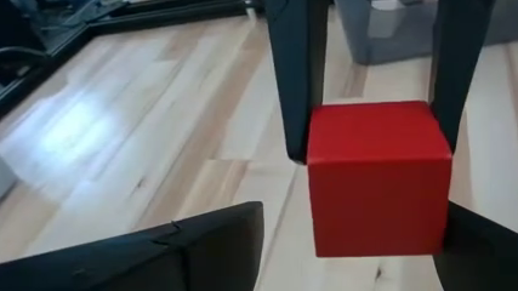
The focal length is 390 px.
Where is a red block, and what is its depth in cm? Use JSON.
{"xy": [380, 155], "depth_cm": 8.7}
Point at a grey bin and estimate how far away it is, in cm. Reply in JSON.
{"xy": [388, 34], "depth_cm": 38.3}
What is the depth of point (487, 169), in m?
0.278
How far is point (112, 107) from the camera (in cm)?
47.4
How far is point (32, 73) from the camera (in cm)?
57.0
